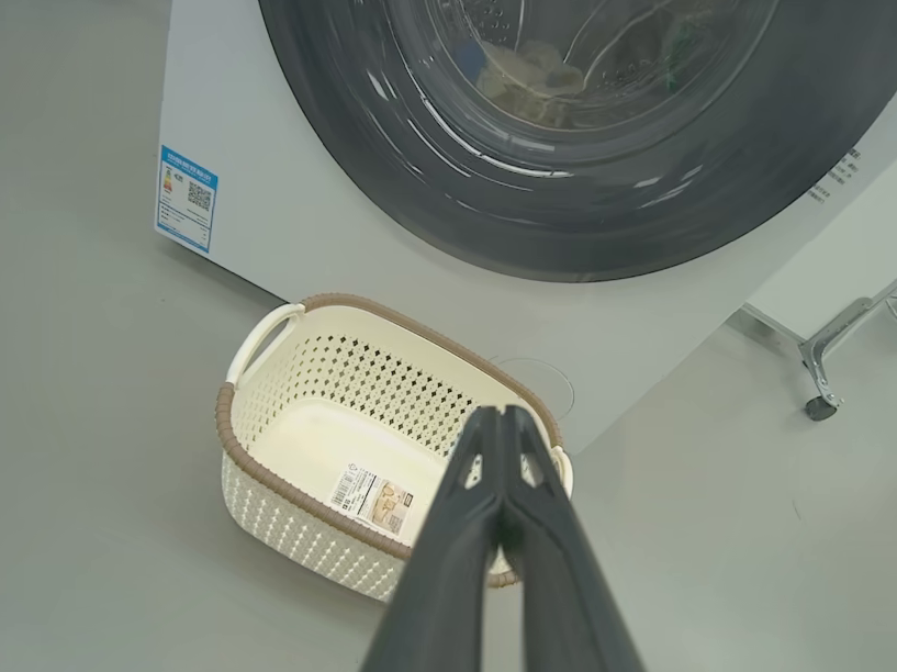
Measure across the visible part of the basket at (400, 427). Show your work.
Real size ≈ 24.0 cm
Edge pixels: (320, 574), (448, 341)
Apparent size = √((448 − 320)² + (574 − 341)²) = 266 px
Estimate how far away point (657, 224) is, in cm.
43.6
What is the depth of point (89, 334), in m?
0.518
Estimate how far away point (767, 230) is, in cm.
45.2
